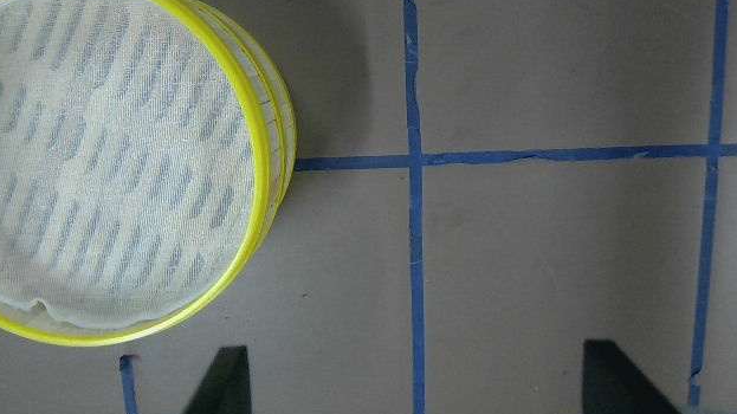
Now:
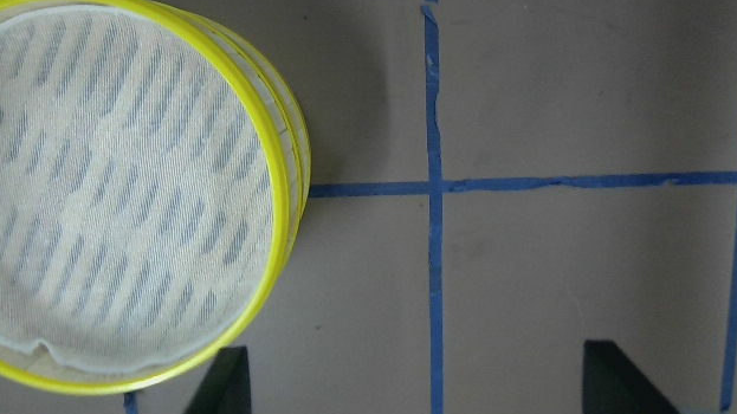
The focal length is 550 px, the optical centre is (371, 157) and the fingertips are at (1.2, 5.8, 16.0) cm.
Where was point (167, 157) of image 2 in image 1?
[156, 127]
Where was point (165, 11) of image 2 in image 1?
out of view
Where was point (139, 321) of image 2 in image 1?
[131, 281]
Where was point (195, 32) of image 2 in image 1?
[183, 8]
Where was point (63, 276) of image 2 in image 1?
[59, 239]
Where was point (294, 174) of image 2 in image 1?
[276, 143]
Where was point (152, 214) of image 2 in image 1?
[142, 181]
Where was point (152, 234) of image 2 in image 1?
[142, 200]
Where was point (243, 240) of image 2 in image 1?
[228, 205]
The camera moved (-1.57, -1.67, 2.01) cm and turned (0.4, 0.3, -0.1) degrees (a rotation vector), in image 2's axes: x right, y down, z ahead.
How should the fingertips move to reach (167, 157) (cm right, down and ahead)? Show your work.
Same point in image 1: (156, 127)
Lens distortion: small
Without the rotation = (156, 127) rotated by (-0.4, -0.3, 0.1) degrees = (153, 130)
Parallax in y = 130 - 157 = -27 px
Pixels from centre = 130 - 157 = -27 px
Depth = (focal length × move down - pixels from centre × move ahead) / parallax = (550 × (-1.67) - (-27) × 2.01) / (-27) = (-918.5 - (-54.27)) / (-27) = -864.23 / (-27) = 32.0 cm
Right of the camera = (x - centre x) × depth / focal length = (167 - 371) × 32.0 / 550 = -11.9 cm
Down from the camera = (y - centre y) × depth / focal length = (157 - 157) × 32.0 / 550 = 0.0 cm
Offset = (right, down, depth) - fingertips = (-11.9, 0.0, 32.0) - (1.2, 5.8, 16.0) = (-13.1, -5.8, 16.0) cm
Between the fingers? no
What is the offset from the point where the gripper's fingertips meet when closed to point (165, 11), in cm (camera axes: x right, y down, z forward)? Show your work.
Same point in image 1: out of view, so can't triangulate
Depth ≈ 27.0 cm
Right of the camera = (x - centre x) × depth / focal length = (165 - 371) × 27.0 / 550 = -10.1 cm
Down from the camera = (y - centre y) × depth / focal length = (11 - 157) × 27.0 / 550 = -7.2 cm
Offset = (right, down, depth) - fingertips = (-10.1, -7.2, 27.0) - (1.2, 5.8, 16.0) = (-11.3, -13.0, 11.0) cm
Between the fingers? no
